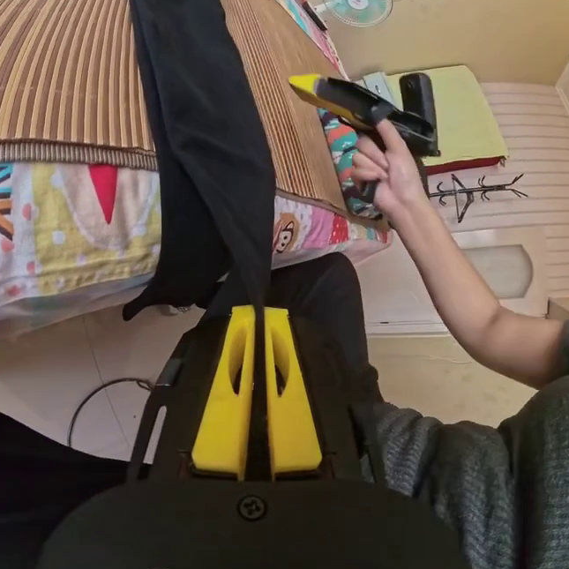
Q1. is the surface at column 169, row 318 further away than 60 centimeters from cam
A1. Yes.

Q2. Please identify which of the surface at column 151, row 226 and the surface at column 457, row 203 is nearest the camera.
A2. That would be the surface at column 151, row 226.

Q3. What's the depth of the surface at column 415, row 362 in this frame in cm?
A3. 142 centimeters or so.

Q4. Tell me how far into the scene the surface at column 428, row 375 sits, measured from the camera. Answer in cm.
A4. The depth is 123 centimeters.

